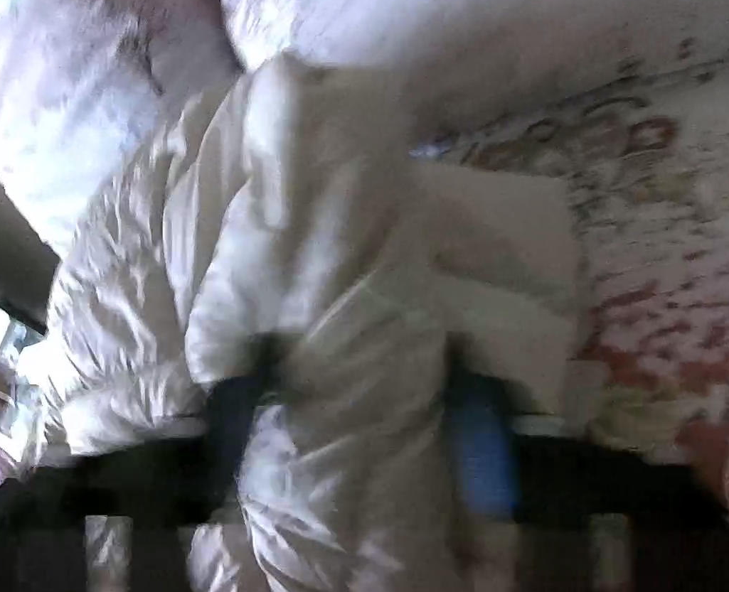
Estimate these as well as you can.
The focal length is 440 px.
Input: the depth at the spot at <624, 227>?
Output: Depth: 17.3 centimetres.
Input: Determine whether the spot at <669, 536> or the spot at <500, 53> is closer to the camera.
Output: The spot at <669, 536>, by the look of it.
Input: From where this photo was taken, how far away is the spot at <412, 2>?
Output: The spot at <412, 2> sits about 17.1 centimetres away.
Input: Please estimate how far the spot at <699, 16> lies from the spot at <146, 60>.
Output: Just about 32.8 centimetres.
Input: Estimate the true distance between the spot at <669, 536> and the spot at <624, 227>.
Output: Approximately 15.5 centimetres.
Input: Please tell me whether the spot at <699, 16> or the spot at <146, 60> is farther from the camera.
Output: That's the spot at <146, 60>.
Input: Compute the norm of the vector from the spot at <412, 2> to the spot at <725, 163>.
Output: My estimate is 17.3 centimetres.
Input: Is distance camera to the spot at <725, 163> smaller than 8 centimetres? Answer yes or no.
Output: No
